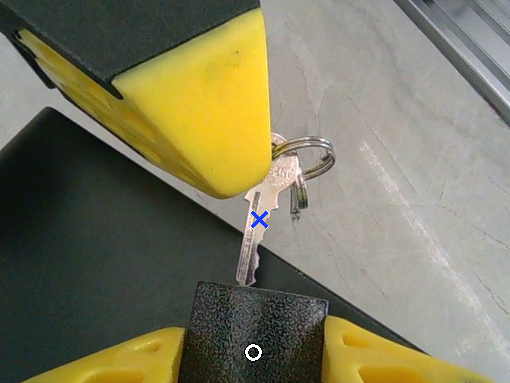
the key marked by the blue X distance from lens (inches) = 4.1
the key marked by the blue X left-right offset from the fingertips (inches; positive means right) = 0.1
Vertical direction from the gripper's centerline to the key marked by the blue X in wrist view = up
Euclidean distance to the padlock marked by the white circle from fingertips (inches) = 0.4
